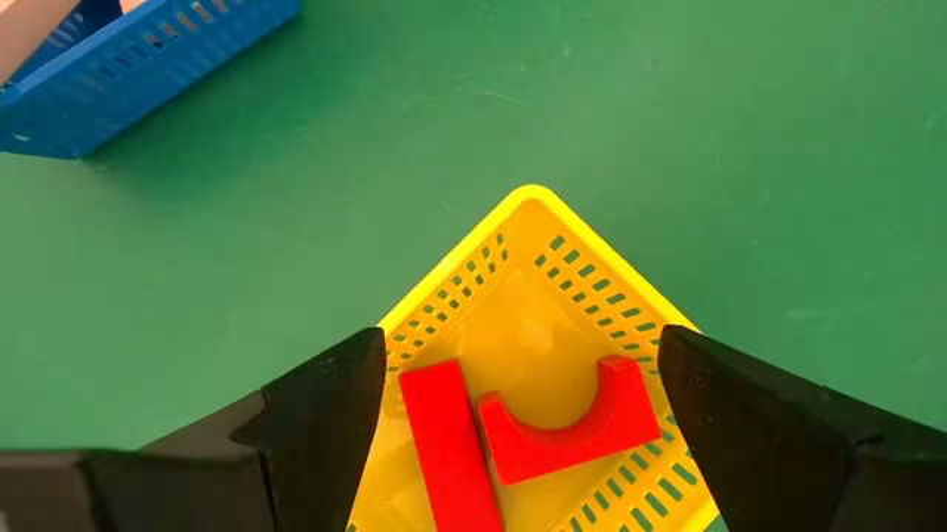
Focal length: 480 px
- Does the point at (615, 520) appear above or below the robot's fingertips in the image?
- In the image, the point at (615, 520) is below the robot's fingertips.
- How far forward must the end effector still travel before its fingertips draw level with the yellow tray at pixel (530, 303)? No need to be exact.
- Close to 4 in.
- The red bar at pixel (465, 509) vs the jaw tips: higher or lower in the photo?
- The red bar at pixel (465, 509) is lower in the photo.
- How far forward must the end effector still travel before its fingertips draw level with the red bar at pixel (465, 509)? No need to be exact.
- Close to 2 in.
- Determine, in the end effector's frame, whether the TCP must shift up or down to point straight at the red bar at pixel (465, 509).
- It's down.
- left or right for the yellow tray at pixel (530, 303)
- From what I can see, right.
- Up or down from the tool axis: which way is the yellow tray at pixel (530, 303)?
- It's down in the gripper's frame.
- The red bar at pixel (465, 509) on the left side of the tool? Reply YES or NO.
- YES.
